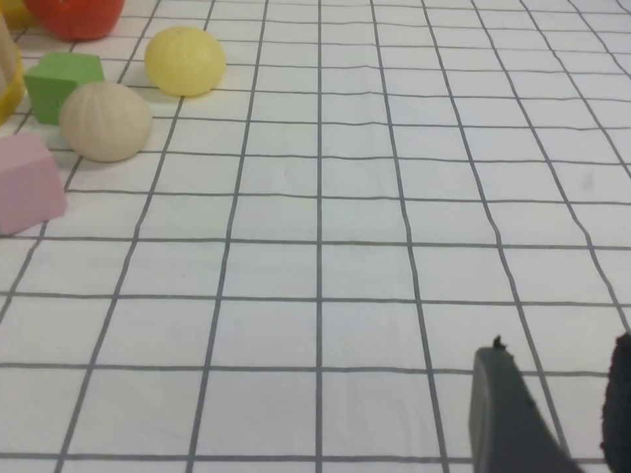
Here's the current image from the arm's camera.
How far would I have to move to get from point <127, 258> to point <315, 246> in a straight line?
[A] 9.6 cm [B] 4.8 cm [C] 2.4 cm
A
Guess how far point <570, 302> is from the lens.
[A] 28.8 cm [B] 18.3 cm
A
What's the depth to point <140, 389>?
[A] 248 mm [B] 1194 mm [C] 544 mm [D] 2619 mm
A
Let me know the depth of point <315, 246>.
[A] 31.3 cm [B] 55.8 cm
A
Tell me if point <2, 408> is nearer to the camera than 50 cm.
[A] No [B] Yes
B
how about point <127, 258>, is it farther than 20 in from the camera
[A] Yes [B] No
B
